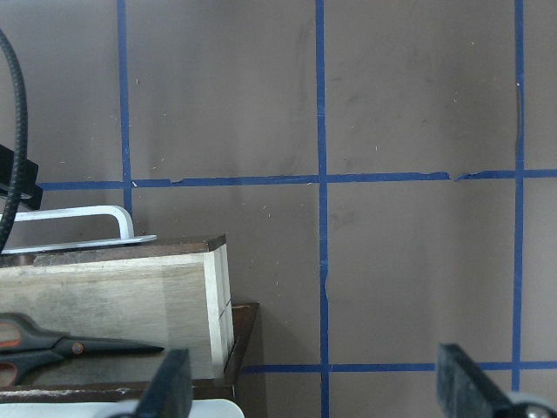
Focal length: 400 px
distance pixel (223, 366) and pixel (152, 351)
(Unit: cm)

9.1 centimeters

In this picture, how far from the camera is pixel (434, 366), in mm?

507 millimeters

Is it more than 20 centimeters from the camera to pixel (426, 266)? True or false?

true

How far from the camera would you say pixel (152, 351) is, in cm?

38.4 centimeters

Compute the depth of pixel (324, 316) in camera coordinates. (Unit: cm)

50.7 centimeters

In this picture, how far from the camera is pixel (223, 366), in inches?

13.1 inches

